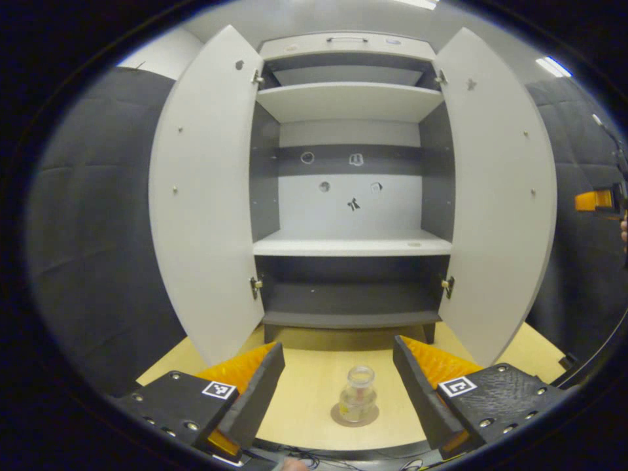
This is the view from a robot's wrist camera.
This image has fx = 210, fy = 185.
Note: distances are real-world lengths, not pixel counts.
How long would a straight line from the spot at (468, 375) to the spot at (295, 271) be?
~27 inches

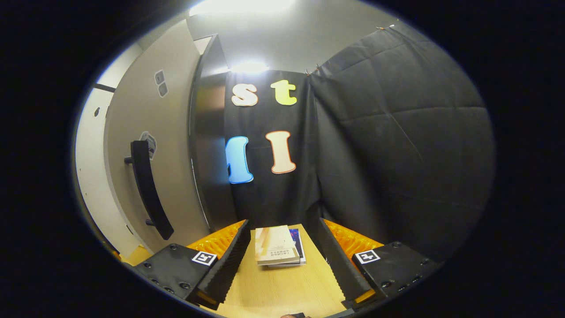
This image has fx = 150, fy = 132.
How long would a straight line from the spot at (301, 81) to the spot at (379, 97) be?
~29 inches

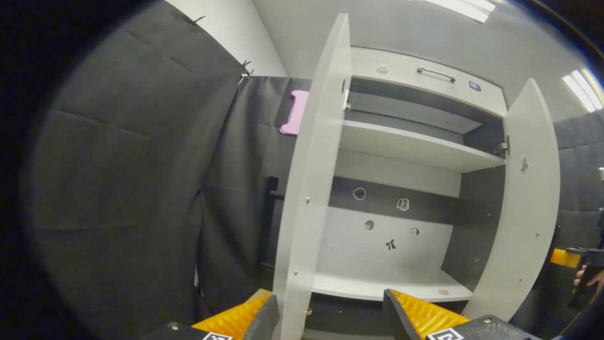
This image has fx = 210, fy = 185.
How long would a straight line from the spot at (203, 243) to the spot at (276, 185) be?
~21 inches

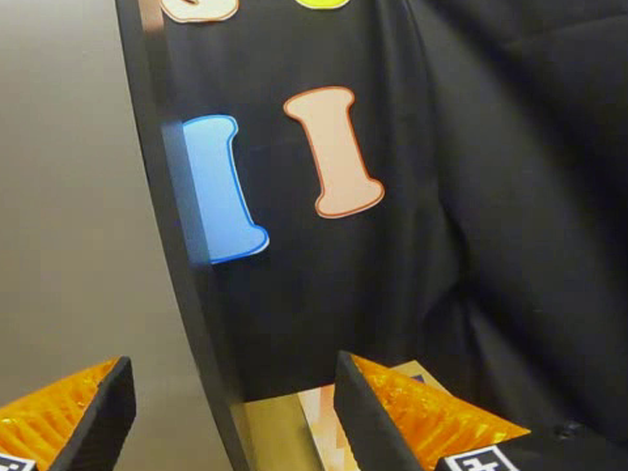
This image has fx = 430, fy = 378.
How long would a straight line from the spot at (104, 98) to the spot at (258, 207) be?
~23 inches

